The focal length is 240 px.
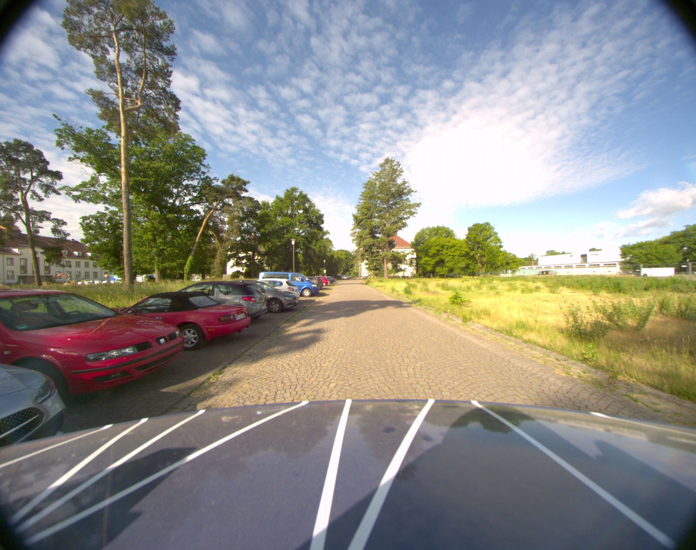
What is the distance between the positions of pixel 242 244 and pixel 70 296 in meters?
42.4

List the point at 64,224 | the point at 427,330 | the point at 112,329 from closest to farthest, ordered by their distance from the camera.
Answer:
the point at 112,329, the point at 427,330, the point at 64,224

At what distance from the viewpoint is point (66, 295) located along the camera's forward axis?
11264 mm

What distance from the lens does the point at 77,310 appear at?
13.5 ft

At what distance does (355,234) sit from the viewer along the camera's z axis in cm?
6404

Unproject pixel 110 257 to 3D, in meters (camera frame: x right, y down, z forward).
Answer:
(-56.61, -4.87, 57.91)

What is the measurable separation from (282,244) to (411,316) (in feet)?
197

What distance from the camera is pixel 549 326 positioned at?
742 centimetres

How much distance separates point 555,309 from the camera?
10572 millimetres

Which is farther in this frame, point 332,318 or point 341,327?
point 332,318

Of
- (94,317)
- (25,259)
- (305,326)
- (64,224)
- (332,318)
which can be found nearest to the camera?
(94,317)

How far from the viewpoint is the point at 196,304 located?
5.92m

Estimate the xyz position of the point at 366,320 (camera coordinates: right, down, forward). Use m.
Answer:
(0.62, 1.59, 9.11)

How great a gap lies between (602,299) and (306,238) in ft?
206

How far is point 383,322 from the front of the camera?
28.1 feet

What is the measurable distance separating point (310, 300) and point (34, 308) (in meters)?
14.1

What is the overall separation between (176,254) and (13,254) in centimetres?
7526

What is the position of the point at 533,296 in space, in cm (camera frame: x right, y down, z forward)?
(1175, 121, 1559)

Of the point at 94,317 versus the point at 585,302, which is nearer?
the point at 94,317

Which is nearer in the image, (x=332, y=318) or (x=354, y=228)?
(x=332, y=318)

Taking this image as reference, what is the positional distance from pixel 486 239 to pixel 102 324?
189 ft

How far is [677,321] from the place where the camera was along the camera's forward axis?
22.4ft

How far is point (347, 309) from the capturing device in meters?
11.9
